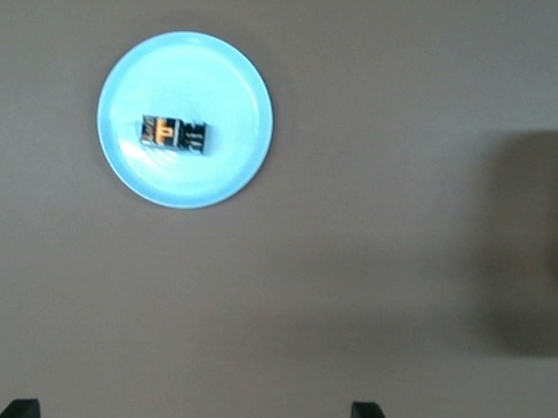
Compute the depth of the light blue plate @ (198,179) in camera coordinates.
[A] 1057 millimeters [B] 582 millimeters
[B]

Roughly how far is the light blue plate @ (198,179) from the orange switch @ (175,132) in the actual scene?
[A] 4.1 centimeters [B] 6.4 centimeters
[B]

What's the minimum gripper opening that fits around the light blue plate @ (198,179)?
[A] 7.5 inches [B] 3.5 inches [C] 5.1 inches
[A]

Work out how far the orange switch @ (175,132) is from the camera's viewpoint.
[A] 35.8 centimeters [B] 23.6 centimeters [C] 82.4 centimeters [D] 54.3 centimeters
[D]

